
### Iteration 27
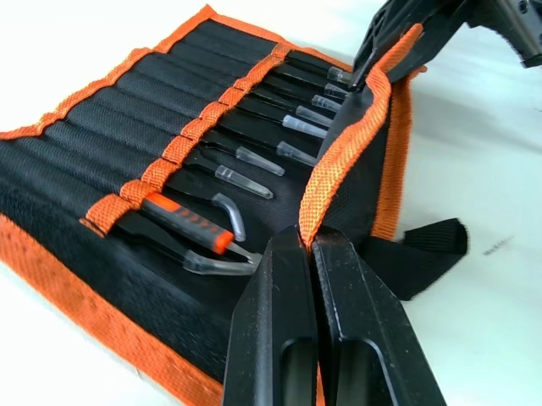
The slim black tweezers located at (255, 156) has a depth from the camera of 15.9 centimetres.
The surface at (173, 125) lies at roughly 16.6 centimetres from the camera.

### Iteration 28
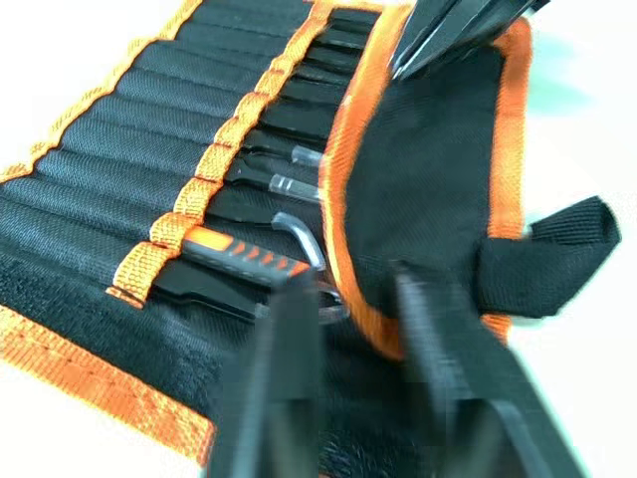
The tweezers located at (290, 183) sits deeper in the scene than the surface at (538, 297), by 3.6 centimetres.
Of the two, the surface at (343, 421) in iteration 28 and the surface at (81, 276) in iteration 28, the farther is the surface at (81, 276) in iteration 28.

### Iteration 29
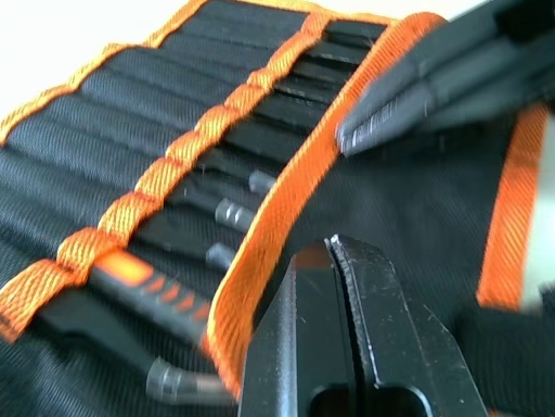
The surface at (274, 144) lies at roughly 14.2 centimetres from the camera.
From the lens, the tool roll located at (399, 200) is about 12.9 centimetres away.

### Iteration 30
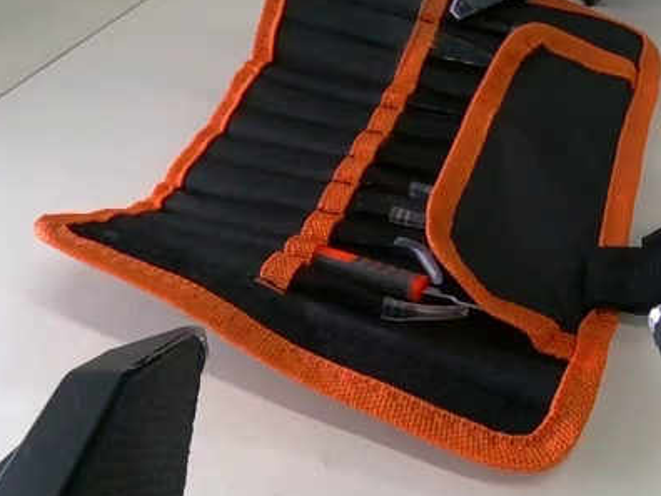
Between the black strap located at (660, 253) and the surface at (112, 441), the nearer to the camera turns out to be the surface at (112, 441).
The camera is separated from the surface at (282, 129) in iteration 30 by 26.0 centimetres.
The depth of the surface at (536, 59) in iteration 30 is 26.4 centimetres.
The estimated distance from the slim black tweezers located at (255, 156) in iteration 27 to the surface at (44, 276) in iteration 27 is 9.6 centimetres.
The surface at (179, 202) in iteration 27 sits 14.0 centimetres from the camera.
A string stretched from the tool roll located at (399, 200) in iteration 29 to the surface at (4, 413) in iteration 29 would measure 11.0 centimetres.
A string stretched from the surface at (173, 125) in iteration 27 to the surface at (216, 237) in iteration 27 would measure 7.1 centimetres.
